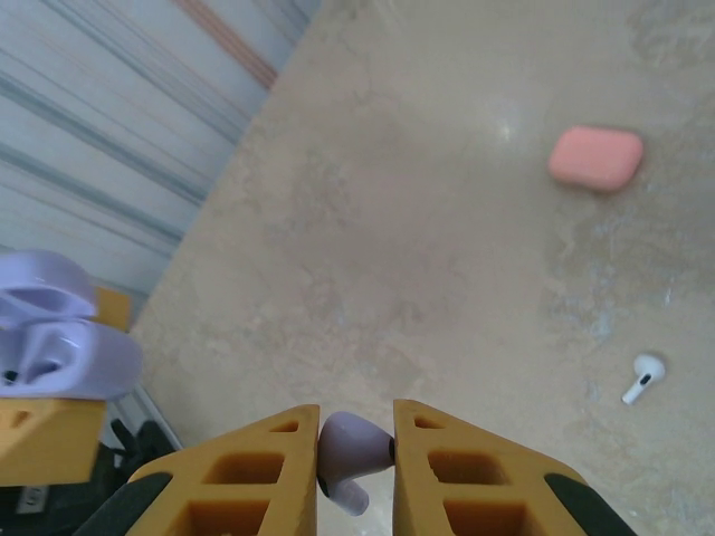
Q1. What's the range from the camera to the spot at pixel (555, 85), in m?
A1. Approx. 0.381 meters

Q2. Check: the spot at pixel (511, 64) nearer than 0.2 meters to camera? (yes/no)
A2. No

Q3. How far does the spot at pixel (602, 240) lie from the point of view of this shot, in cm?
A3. Approx. 31.4 centimeters

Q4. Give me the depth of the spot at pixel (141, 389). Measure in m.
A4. Approx. 0.566 meters

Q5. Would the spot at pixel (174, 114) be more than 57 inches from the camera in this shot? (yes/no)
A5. No

